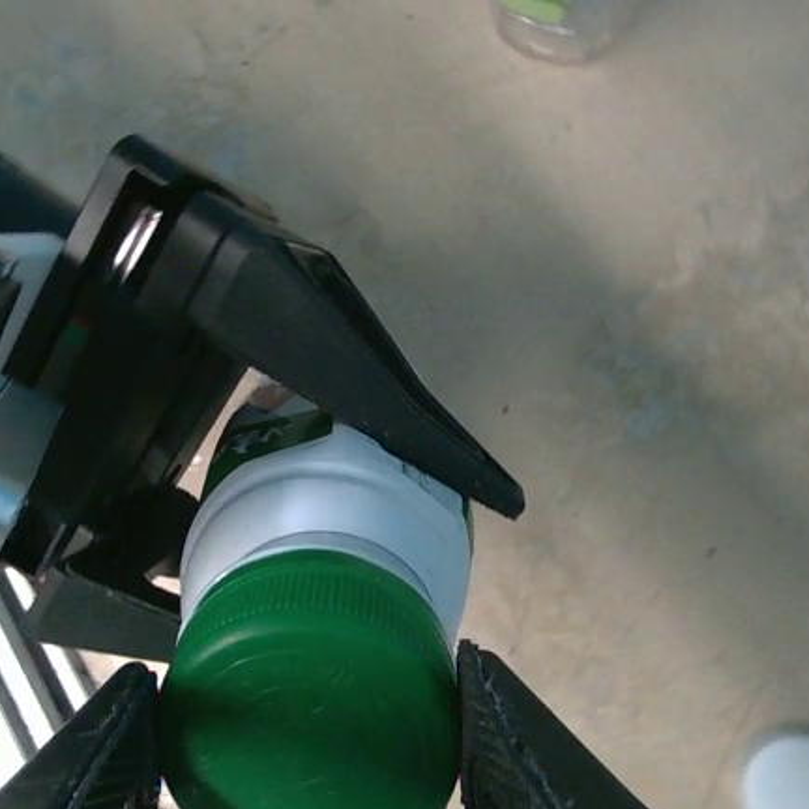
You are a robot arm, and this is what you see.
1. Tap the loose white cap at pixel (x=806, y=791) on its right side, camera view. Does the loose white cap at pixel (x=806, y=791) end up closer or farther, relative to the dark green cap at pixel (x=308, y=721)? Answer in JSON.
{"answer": "closer"}
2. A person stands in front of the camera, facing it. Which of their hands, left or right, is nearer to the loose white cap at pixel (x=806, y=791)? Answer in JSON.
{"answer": "left"}
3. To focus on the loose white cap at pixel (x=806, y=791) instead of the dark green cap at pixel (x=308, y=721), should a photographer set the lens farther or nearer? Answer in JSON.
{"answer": "farther"}
